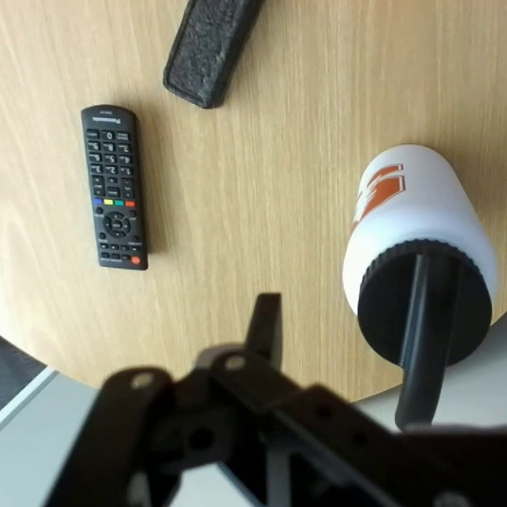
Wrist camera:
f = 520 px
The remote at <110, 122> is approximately 4.8cm in width.
